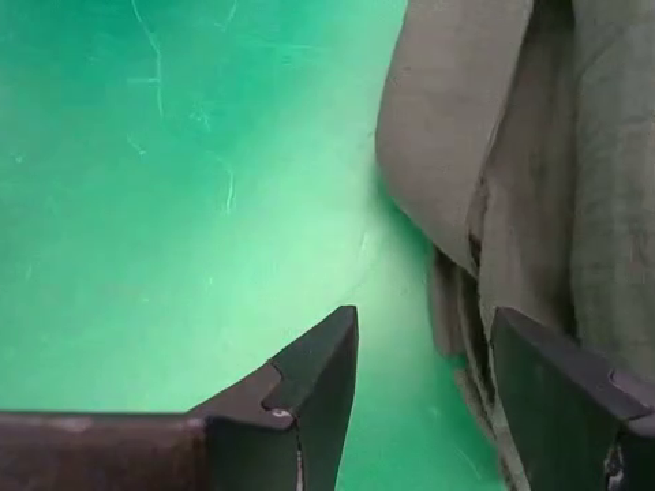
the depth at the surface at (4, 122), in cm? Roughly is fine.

19cm

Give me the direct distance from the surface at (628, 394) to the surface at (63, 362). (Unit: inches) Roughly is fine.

7in

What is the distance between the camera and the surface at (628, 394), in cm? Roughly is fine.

6cm

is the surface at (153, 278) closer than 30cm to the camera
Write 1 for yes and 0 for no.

1

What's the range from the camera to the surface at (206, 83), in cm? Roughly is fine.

20cm

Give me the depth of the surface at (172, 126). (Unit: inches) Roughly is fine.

7in

